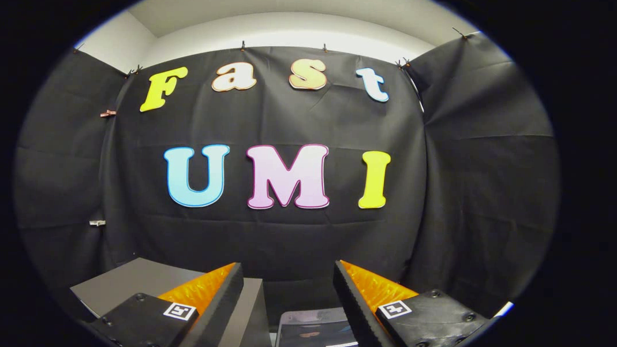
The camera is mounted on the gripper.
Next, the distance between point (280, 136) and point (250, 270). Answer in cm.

71.2 cm.

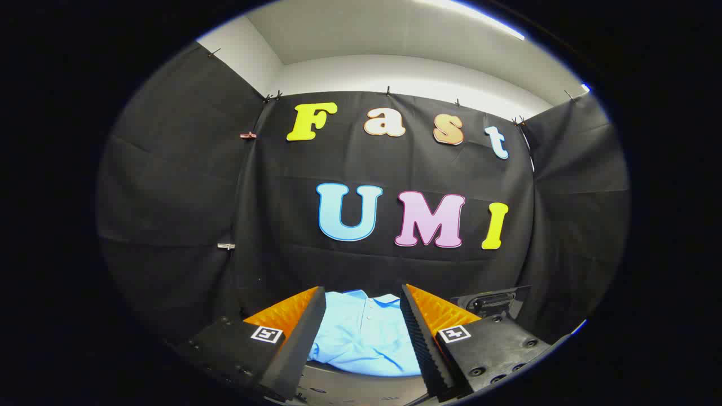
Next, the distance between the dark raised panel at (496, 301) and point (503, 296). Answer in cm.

4.0 cm.

